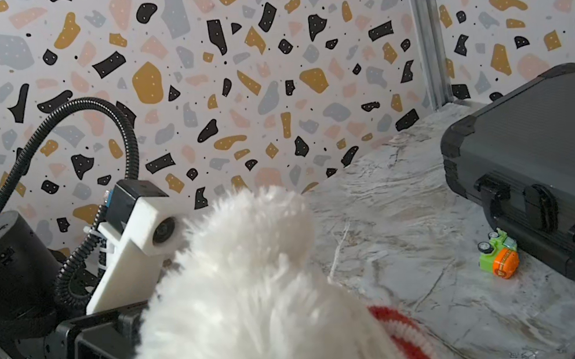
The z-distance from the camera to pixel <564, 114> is 50.3 centimeters.
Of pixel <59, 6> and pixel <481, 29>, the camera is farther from pixel <481, 29>.
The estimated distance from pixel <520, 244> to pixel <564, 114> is 15.2 centimeters.
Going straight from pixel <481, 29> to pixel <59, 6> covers 72.6 centimeters.
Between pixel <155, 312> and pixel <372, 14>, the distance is 81.7 centimeters.
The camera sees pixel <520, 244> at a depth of 48.1 centimeters.
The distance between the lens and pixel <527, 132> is 50.1 centimeters.
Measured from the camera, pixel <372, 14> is 81.4 centimeters away.
